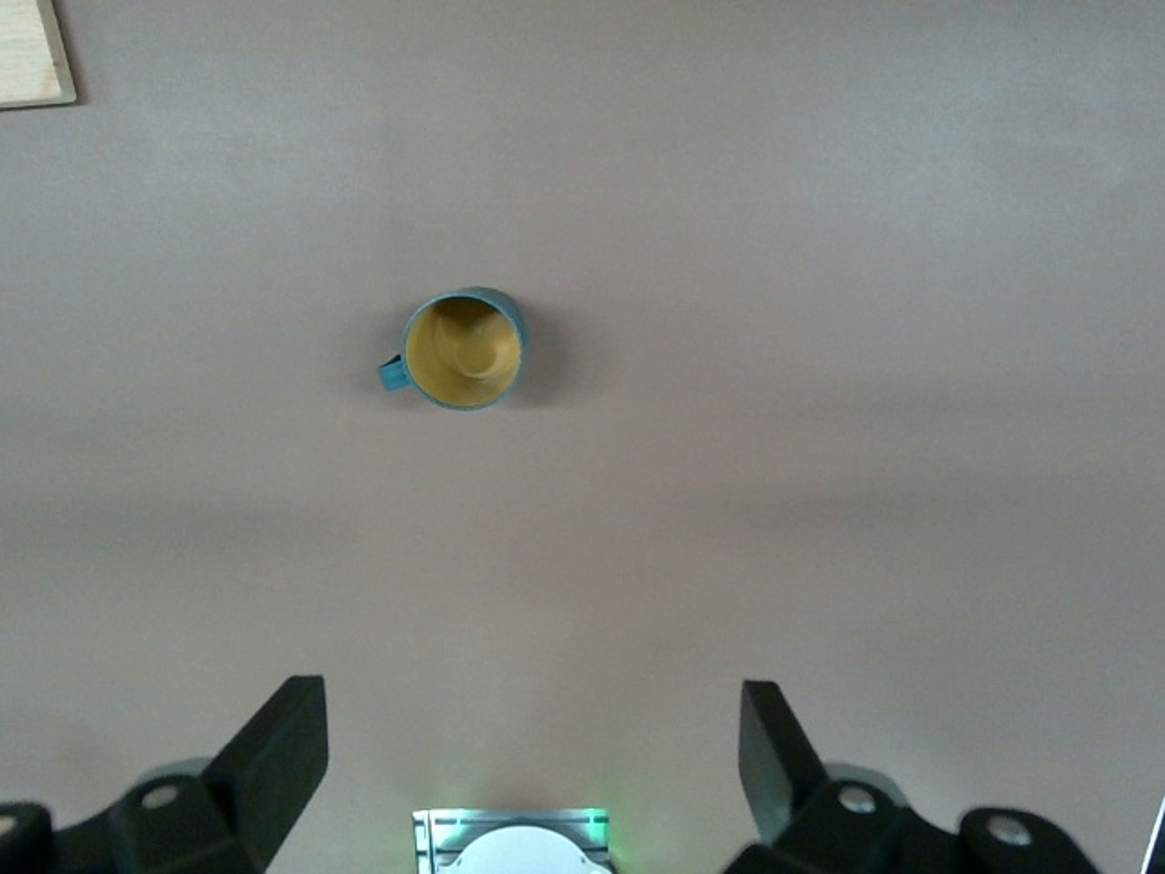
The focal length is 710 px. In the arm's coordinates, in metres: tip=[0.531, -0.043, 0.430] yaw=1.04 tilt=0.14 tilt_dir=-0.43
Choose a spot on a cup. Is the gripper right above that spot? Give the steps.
Cup: at (463, 345)
Going straight down, the gripper lands at: (560, 379)
Error right in the picture ≈ -0.079 m
Error up in the picture ≈ 0.029 m
Picture right, in the arm's axes = (cos(yaw), sin(yaw)) = (cos(1.04), sin(1.04)) = (0.506, 0.862)
Picture up, in the arm's axes = (-sin(yaw), cos(yaw)) = (-0.862, 0.506)
Move = error right × picture right + error up × picture up = -0.079 × (0.506, 0.862) + 0.029 × (-0.862, 0.506) = (-0.065, -0.053) m
New position = tip + move = (0.531, -0.043) + (-0.065, -0.053) = (0.466, -0.096) m
Length of the move = √((-0.065)² + (-0.053)²) = 0.084 m
Lined up (within 0.02 m)? 0.084 ≥ 0.02, so no
